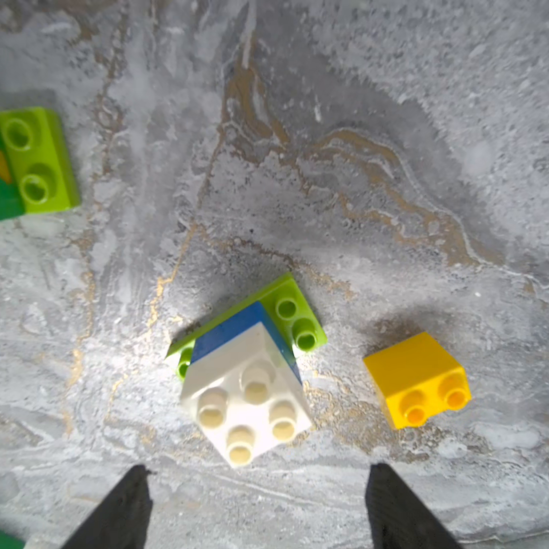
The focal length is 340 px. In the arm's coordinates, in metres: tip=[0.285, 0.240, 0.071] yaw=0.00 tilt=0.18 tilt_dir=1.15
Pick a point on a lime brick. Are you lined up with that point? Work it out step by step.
Lime brick: at (29, 128)
Where the gripper would land: (262, 446)
Gap right in the picture ≈ -0.074 m
Gap up in the picture ≈ 0.092 m
Picture right, in the arm's axes = (cos(yaw), sin(yaw)) = (cos(0.00), sin(0.00)) = (1.000, 0.000)
Picture up, in the arm's axes = (-sin(yaw), cos(yaw)) = (0.000, 1.000)
Move = gap right · picture right + gap up · picture up = -0.074 · (1.000, 0.000) + 0.092 · (0.000, 1.000) = (-0.074, 0.092) m
Target = tip + move = (0.285, 0.240) + (-0.074, 0.092) = (0.211, 0.332) m
Length of the move = √((-0.074)² + 0.092²) = 0.118 m
Lined up (within 0.02 m)? 0.118 ≥ 0.02, so no
